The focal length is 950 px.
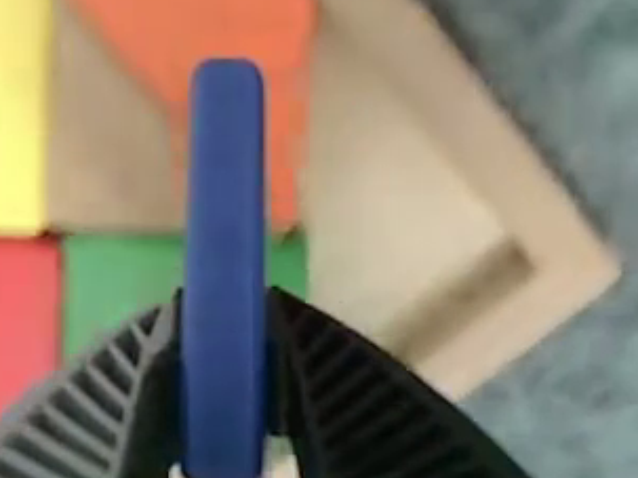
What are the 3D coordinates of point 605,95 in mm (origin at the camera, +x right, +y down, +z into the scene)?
(43, -22, 144)

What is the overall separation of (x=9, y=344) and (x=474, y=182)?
75 mm

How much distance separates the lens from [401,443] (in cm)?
10.1

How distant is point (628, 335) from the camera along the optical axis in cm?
15.7

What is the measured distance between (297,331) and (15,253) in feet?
0.161

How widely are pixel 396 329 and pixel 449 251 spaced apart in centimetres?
1.5

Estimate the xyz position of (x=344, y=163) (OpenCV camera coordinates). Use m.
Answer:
(0.004, -0.012, 0.145)

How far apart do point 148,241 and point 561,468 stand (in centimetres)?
8.1

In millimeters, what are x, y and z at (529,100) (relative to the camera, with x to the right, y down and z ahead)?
(32, -21, 144)

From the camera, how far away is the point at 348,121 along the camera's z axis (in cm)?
14.2

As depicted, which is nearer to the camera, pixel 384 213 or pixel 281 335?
pixel 281 335

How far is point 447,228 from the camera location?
14.9cm

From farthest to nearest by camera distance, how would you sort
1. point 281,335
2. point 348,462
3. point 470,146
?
point 470,146 > point 281,335 > point 348,462

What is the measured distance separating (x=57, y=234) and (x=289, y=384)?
5.0cm

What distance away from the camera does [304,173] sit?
145 mm

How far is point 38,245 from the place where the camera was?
5.55 inches

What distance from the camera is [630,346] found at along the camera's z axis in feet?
0.518

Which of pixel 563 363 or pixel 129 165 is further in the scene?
pixel 563 363

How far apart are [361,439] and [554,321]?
57 mm

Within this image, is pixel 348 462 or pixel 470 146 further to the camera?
pixel 470 146

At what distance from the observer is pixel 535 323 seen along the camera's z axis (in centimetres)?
14.8

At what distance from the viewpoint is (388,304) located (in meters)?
0.153

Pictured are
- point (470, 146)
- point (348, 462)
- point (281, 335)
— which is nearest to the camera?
point (348, 462)
